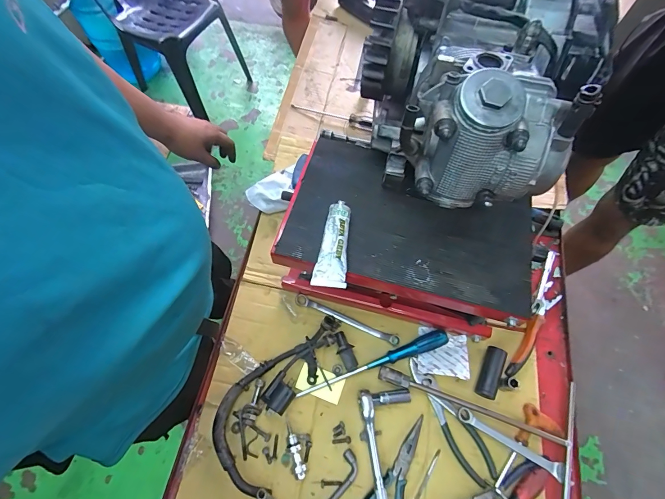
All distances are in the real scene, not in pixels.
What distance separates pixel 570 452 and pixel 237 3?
9.583ft

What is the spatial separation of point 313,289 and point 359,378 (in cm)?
16.5

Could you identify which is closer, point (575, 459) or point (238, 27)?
point (575, 459)

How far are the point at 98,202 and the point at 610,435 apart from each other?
159.3cm

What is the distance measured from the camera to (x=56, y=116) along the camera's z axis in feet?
0.65

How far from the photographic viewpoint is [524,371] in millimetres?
575

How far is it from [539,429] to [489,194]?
1.337 feet

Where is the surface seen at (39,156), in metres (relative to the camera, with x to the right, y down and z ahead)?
(-0.161, -0.051, 0.188)

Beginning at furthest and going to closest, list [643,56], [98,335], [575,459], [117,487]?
[117,487]
[643,56]
[575,459]
[98,335]

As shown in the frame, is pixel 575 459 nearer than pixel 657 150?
Yes

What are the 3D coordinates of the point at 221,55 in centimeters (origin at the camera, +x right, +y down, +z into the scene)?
(-63.0, -110.6, 196.1)

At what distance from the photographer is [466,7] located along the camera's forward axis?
399mm

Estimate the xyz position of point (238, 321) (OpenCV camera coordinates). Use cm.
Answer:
(-16.2, 12.5, 59.4)

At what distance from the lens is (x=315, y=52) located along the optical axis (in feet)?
2.83

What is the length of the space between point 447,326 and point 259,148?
4.371 ft

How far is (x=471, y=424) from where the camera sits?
20.81 inches

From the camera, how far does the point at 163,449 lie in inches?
44.38

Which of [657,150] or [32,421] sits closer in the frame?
[32,421]

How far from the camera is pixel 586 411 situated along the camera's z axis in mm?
1198

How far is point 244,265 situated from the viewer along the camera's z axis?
64.8cm

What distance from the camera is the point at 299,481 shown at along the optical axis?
505 millimetres

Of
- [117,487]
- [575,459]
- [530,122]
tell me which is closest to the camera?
[530,122]

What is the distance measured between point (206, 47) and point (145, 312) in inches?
85.36
